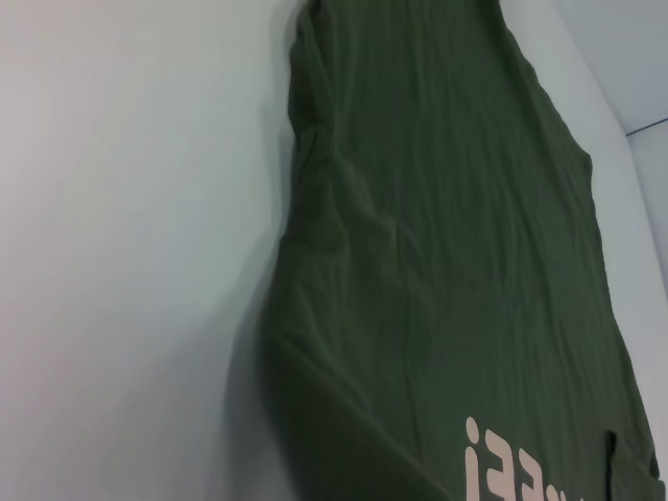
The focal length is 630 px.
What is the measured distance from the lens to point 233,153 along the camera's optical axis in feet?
0.801

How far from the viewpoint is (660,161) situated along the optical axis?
3.713ft

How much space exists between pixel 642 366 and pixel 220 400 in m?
0.637

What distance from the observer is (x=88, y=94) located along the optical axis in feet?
0.645

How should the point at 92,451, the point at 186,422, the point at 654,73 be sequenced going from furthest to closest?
the point at 654,73, the point at 186,422, the point at 92,451

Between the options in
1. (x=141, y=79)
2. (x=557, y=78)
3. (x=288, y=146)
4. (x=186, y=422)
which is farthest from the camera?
(x=557, y=78)

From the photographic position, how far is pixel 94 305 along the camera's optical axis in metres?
0.175

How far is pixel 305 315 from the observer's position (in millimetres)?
235

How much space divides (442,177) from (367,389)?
0.184 metres

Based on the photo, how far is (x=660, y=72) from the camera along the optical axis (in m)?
1.070

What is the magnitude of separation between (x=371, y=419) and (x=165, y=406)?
0.094m

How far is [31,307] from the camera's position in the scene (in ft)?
0.526

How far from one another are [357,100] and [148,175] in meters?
0.159

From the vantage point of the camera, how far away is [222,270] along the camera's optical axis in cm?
22.0

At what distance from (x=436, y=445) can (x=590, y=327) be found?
1.106ft

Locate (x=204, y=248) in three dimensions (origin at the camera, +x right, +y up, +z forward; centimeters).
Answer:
(-4.2, 0.2, 21.5)

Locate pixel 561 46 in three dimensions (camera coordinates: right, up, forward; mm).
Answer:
(333, 298, 917)

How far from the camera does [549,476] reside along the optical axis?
0.394 meters

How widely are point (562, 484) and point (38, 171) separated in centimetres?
36.6

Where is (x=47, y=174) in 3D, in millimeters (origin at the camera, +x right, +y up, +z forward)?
(-77, 22, 176)

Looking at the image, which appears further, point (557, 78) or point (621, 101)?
point (621, 101)

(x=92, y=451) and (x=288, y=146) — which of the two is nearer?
(x=92, y=451)
